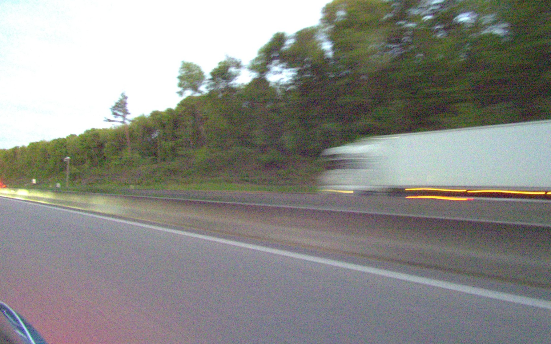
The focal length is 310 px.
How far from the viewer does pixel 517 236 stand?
4427 mm

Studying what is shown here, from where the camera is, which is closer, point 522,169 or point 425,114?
point 522,169

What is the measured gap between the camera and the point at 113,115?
7807 cm

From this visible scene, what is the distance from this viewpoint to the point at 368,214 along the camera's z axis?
585 centimetres

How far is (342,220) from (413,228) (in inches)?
51.5

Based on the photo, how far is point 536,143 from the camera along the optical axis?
43.2ft

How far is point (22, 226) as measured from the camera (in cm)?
994

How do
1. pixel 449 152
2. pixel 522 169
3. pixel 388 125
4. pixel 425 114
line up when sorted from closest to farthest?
pixel 522 169 < pixel 449 152 < pixel 388 125 < pixel 425 114

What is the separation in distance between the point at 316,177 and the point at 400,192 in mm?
18867

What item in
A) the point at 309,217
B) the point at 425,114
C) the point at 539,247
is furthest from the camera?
the point at 425,114

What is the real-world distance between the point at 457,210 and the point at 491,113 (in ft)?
103

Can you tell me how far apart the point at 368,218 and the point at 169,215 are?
6896 millimetres

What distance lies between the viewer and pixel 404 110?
36.4m

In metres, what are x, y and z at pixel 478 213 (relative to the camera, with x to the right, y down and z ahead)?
(4.22, 0.83, 6.50)

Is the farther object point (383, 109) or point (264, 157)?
point (264, 157)

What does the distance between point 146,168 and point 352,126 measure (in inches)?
2016

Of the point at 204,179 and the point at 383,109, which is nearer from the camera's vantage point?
the point at 383,109

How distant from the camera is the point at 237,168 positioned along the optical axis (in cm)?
4814

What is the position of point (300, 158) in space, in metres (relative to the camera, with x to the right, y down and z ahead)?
(3.50, -1.89, 43.02)

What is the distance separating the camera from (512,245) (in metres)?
4.45

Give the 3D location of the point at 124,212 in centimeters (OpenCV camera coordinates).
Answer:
(-607, 159, 1219)

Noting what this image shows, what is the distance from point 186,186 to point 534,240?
48.0 metres

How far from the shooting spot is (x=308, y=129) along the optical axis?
47.7 metres
